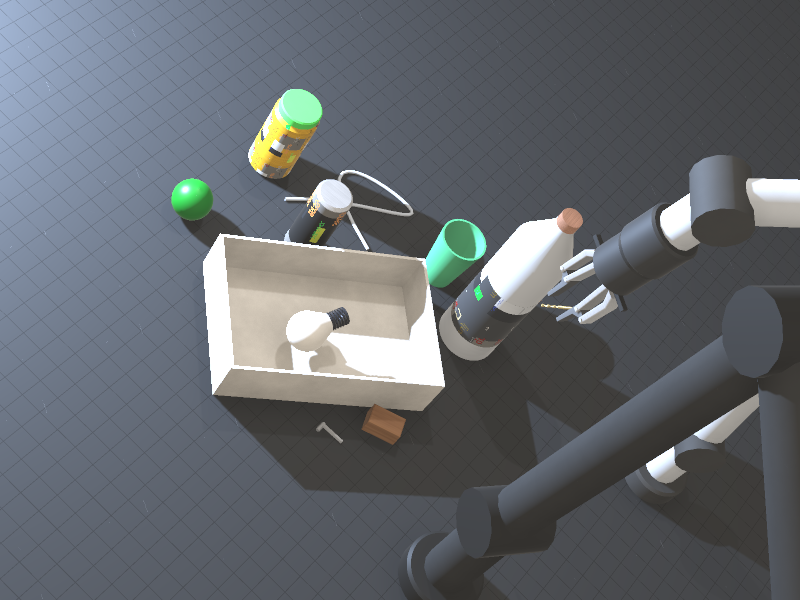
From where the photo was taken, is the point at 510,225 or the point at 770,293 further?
the point at 510,225

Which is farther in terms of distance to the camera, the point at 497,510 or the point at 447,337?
the point at 447,337

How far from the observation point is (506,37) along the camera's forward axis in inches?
101.51

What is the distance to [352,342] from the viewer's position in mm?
2132

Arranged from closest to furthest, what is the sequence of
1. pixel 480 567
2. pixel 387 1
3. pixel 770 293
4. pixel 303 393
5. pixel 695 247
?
pixel 770 293 → pixel 695 247 → pixel 480 567 → pixel 303 393 → pixel 387 1

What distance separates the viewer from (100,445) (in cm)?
190.2

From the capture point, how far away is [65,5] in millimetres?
2227

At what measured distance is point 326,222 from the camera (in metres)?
2.089

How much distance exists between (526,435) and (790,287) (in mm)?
827

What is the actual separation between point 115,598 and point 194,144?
2.257 ft

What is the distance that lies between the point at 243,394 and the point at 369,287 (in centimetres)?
27.8

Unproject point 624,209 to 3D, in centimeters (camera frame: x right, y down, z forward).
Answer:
(36.0, -14.5, 248.8)

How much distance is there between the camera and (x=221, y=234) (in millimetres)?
2043

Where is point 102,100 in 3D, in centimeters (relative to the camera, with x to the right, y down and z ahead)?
(-41.6, -27.9, 216.9)

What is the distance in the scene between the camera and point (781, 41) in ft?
9.463

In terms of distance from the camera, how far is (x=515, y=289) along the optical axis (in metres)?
2.056

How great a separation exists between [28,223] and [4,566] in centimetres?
47.3
